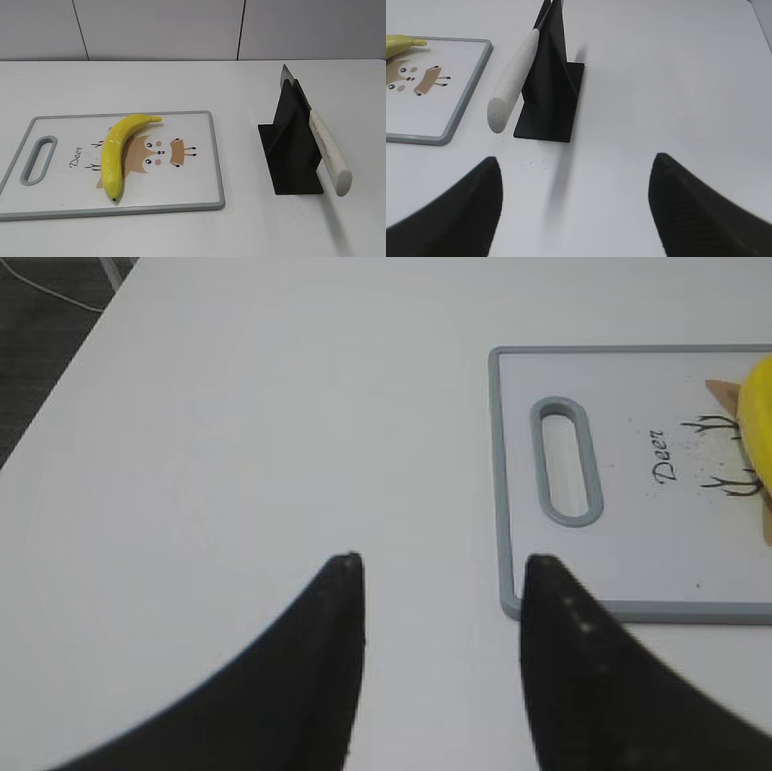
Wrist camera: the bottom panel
[INFO] jaw tips to the board at (627, 569) forward along the gripper's pointing direction: 228 mm
[INFO] the slot handle at (567, 461) separation from fingertips: 330 mm
[INFO] L/R of the board at (627, 569) w.r.t. gripper: Right
